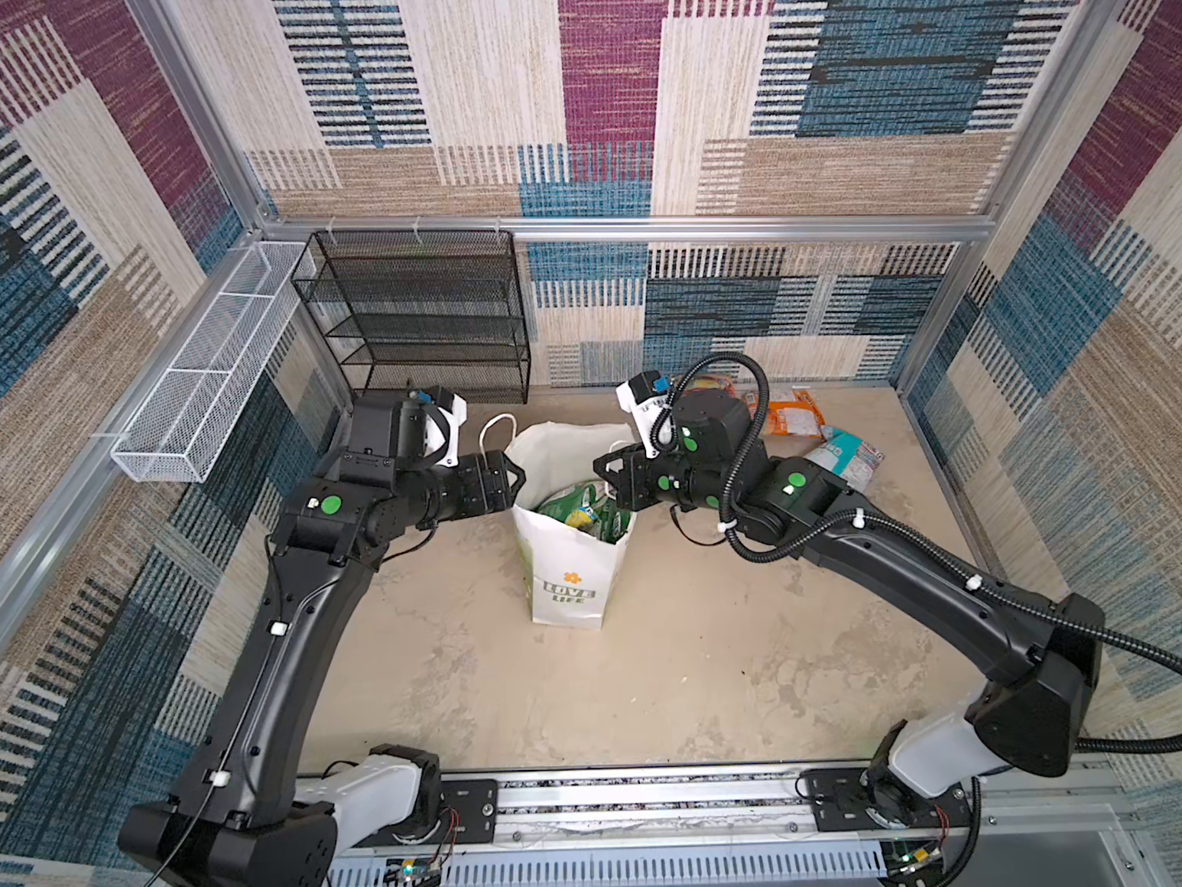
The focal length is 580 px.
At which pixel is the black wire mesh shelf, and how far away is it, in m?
(417, 316), 1.129 m
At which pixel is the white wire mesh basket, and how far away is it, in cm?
(180, 433), 71.1 cm
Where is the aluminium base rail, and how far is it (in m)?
(700, 830), 0.739 m
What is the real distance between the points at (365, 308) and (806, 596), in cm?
94.9
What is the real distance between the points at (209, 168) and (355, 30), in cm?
30.6
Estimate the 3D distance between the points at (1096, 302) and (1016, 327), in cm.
15.8
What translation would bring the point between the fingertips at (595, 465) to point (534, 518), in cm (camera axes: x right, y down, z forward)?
-7.7, 6.7, 1.5
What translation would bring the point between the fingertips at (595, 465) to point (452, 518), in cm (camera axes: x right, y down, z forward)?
-15.2, 5.4, -9.6
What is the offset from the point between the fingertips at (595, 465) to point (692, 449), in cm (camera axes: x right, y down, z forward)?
9.6, -2.0, -16.5
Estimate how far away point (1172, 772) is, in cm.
69.7
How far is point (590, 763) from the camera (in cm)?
79.0
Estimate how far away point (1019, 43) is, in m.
0.799
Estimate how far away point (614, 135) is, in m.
0.876
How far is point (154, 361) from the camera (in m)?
0.723
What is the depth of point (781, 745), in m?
0.804
